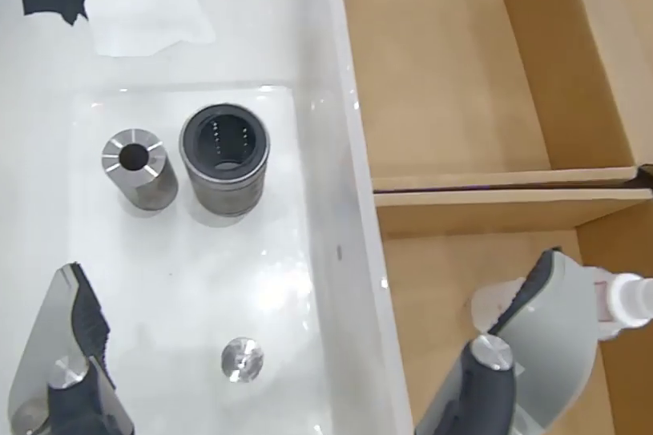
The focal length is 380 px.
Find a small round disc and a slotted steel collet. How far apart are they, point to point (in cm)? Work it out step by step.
Small round disc: at (241, 362), depth: about 25.7 cm
Slotted steel collet: at (138, 167), depth: about 24.4 cm
Gap in the image plane: about 14.4 cm
Depth gap = 25.7 - 24.4 = 1.3 cm
Straight-line distance = sqrt(gap in the image plane^2 + depth gap^2) = sqrt(14.4^2 + 1.3^2) = 14.5 cm
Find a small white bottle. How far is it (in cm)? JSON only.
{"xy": [647, 301], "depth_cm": 16.2}
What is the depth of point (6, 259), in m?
0.205
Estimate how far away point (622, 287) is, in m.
0.175
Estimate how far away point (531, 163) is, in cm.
31.9
